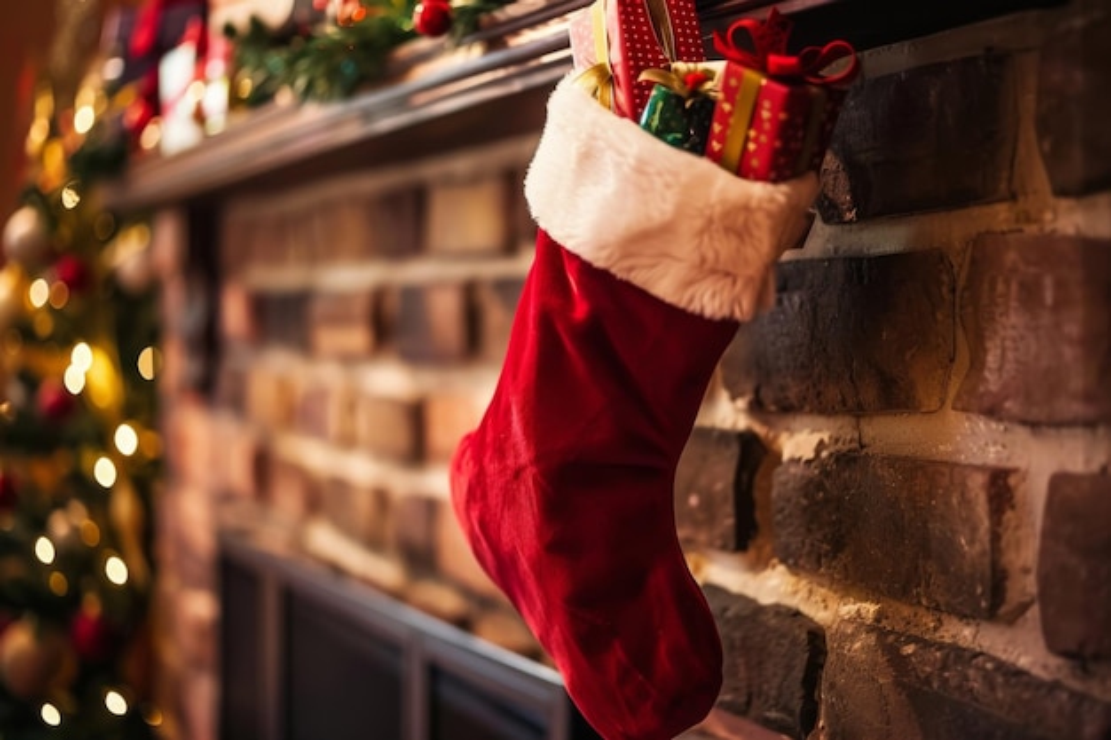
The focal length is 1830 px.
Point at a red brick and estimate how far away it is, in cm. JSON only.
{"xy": [897, 527], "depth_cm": 145.5}
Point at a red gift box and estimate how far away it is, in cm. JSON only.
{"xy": [776, 102], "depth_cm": 132.2}
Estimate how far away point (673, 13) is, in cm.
144.3
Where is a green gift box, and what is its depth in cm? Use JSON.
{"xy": [680, 107], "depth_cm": 138.3}
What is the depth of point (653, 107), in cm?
139.3
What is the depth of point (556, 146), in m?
1.457
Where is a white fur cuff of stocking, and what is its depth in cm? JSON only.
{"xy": [661, 212], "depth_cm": 135.9}
